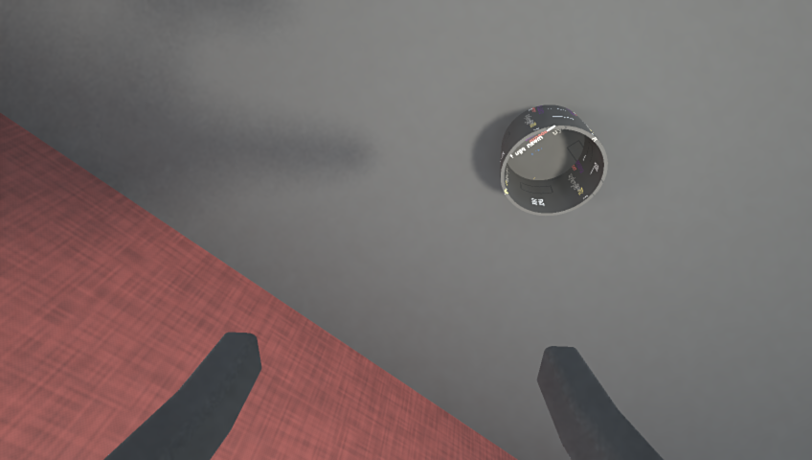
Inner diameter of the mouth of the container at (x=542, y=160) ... 2.7in
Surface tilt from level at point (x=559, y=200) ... 88°
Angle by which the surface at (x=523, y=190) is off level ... 86°
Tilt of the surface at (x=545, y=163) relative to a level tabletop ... 0°
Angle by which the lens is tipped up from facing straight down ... 38°
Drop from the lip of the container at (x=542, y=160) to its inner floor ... 1.9in
